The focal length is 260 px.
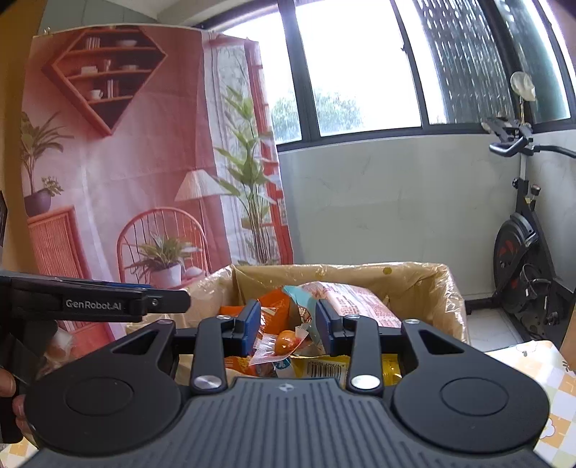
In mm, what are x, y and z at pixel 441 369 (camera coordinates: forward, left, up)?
(55, -40, -34)

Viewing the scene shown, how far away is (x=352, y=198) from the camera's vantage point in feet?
4.95

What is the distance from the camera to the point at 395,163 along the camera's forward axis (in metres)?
1.39

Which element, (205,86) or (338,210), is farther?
(338,210)

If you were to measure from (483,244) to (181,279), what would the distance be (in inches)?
65.17

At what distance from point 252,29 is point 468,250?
216.3 cm

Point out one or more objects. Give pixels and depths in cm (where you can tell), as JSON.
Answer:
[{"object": "small clear-wrapped orange candy", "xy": [286, 342]}, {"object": "cardboard box", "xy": [360, 274], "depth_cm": 31.5}, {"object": "checkered tablecloth", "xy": [551, 382]}, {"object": "printed pink backdrop cloth", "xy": [126, 162], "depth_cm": 89.0}, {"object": "black exercise bike", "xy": [522, 259]}, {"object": "teal-ended bread packet", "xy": [353, 299], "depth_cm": 24.2}]

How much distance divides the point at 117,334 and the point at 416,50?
2303 mm

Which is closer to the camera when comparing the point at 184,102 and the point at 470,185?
the point at 184,102

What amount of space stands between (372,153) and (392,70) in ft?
2.07

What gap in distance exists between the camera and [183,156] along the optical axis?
105.7 centimetres

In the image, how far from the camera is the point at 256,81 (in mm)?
1296

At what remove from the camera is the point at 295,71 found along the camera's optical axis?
1541 millimetres

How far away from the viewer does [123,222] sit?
2.965 ft

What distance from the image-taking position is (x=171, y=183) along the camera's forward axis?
1033 mm

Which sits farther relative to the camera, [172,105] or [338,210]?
[338,210]

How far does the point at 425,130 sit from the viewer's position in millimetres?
1406

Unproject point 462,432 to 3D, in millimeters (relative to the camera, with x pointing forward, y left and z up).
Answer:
(34, -35, -38)
